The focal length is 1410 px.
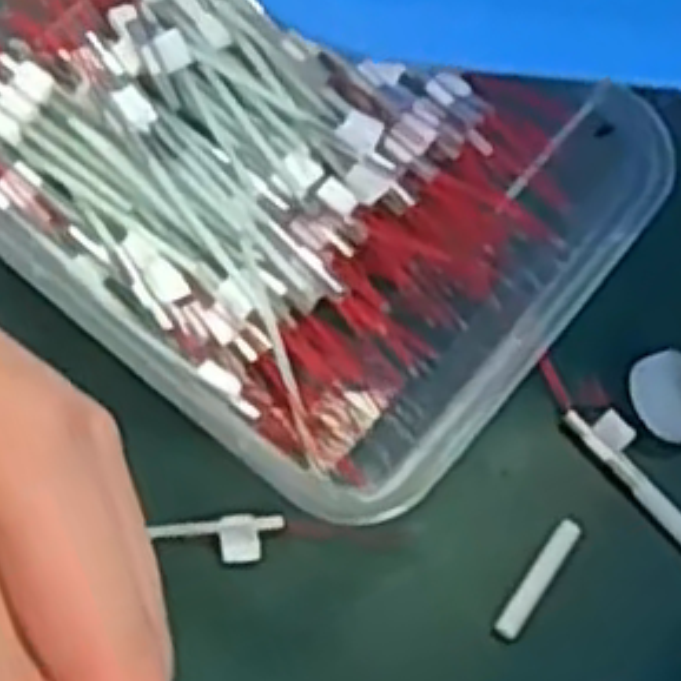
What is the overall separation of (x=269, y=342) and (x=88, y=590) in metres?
0.165

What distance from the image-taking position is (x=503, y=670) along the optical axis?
329 millimetres

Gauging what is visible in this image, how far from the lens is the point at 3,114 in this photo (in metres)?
0.303

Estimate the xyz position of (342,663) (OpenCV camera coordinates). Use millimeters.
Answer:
(0, 72, 328)

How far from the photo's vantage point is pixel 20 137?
306 millimetres

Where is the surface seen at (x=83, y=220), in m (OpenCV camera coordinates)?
(-0.057, -0.027, 0.309)

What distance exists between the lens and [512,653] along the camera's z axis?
32.9 centimetres

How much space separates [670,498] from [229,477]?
103mm

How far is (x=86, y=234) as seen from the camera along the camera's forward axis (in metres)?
0.308

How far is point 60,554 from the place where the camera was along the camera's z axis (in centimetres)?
14.7

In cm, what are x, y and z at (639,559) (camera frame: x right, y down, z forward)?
(6.7, 4.9, 33.7)

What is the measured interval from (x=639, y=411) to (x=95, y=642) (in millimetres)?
216

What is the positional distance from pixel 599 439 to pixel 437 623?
59mm

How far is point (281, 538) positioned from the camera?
1.079ft

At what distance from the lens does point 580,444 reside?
1.134ft

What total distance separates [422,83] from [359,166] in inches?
0.95

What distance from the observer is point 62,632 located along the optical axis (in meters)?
0.149
